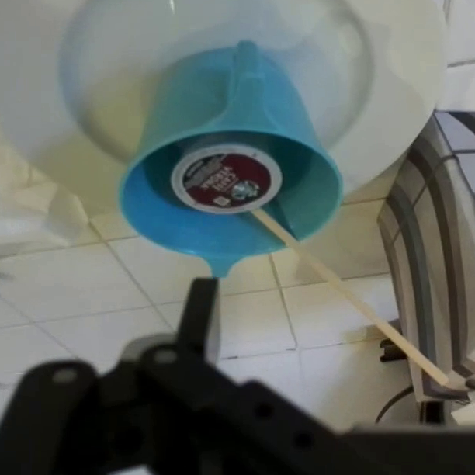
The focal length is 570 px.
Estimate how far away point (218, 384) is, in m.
0.10
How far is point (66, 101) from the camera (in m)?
0.27
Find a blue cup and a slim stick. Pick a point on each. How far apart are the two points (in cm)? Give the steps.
Blue cup: at (228, 118), depth: about 20.9 cm
Slim stick: at (383, 325), depth: about 27.2 cm
Difference across the image: about 11.1 cm
Depth difference = 27.2 - 20.9 = 6.3 cm
Distance = sqrt(difference across the image^2 + depth difference^2) = sqrt(11.1^2 + 6.3^2) = 12.8 cm
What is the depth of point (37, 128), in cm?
27.6
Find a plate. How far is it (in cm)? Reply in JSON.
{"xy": [94, 17], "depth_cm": 23.5}
